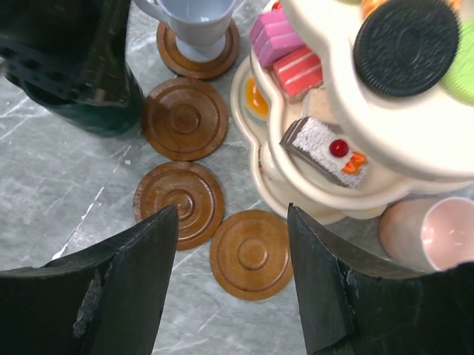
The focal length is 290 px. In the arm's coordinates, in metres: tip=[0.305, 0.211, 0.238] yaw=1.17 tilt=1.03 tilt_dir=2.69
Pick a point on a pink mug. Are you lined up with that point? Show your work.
Pink mug: pixel (433, 233)
Spot straight below the gripper: (224, 217)
Offset right in the image ≈ 0.273 m
Offset up in the image ≈ -0.019 m
Image right, in the arm's axes = (cos(yaw), sin(yaw)) = (cos(1.17), sin(1.17)) = (0.390, 0.921)
Image up, in the arm's axes = (-sin(yaw), cos(yaw)) = (-0.921, 0.390)
Move = offset right × image right + offset up × image up = 0.273 × (0.390, 0.921) + (-0.019) × (-0.921, 0.390) = (0.124, 0.244) m
Goal = tip + move = (0.305, 0.211) + (0.124, 0.244) = (0.429, 0.455) m
Length of the move = √(0.124² + 0.244²) = 0.274 m
Lined up (within 0.02 m)? 0.274 ≥ 0.02, so no
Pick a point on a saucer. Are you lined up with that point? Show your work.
Saucer: pixel (253, 254)
Spot straight below the gripper: (224, 217)
Offset right in the image ≈ 0.037 m
Offset up in the image ≈ -0.044 m
Image right, in the arm's axes = (cos(yaw), sin(yaw)) = (cos(1.17), sin(1.17)) = (0.390, 0.921)
Image up, in the arm's axes = (-sin(yaw), cos(yaw)) = (-0.921, 0.390)
Move = offset right × image right + offset up × image up = 0.037 × (0.390, 0.921) + (-0.044) × (-0.921, 0.390) = (0.055, 0.017) m
Goal = tip + move = (0.305, 0.211) + (0.055, 0.017) = (0.360, 0.228) m
Length of the move = √(0.055² + 0.017²) = 0.058 m
Lined up (within 0.02 m)? 0.058 ≥ 0.02, so no
